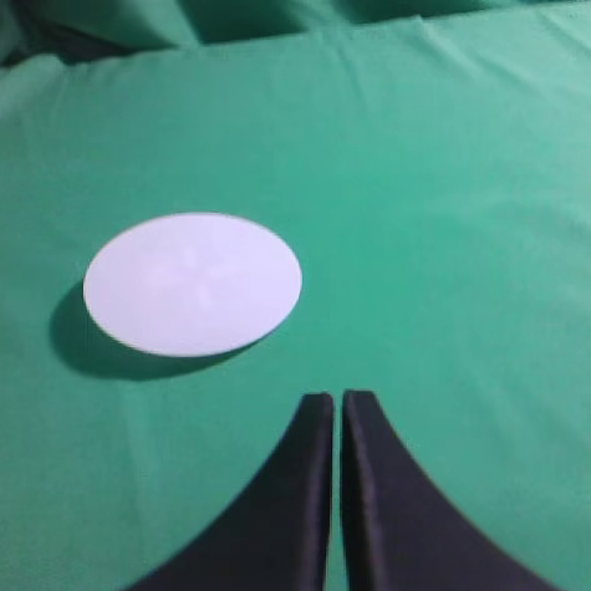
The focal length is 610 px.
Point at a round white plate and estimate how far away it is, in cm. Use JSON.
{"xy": [187, 285], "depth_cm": 34.3}
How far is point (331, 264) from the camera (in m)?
0.360
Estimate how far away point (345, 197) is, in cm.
41.5
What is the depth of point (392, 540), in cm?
7.0
